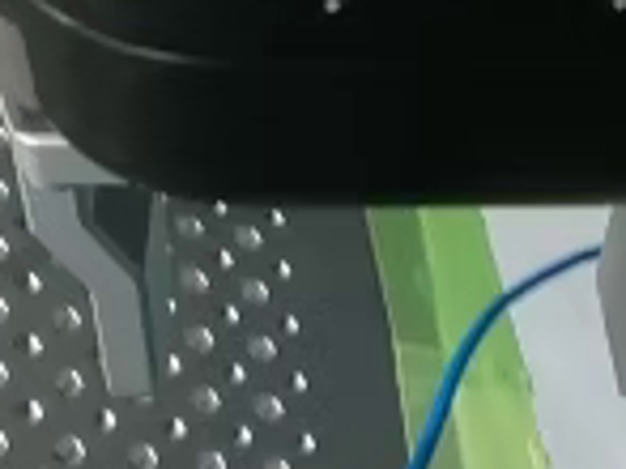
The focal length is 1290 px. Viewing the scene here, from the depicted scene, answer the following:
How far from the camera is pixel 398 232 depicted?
1.412 ft

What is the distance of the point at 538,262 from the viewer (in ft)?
1.498

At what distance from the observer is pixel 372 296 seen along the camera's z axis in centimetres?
40.9

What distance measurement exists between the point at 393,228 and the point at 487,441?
0.079 meters

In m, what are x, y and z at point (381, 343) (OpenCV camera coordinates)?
(0.021, 0.034, 0.399)

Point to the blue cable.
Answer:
(440, 402)

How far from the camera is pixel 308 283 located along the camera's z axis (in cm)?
39.9

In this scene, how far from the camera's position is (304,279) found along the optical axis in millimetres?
399

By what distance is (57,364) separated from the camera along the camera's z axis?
340mm

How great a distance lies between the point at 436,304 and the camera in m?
0.420

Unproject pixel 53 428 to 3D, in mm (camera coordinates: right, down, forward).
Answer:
(-67, 50, 328)

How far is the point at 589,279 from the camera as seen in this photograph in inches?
18.26

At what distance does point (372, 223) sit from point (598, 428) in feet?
0.330

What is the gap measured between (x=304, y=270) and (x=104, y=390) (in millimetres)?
85
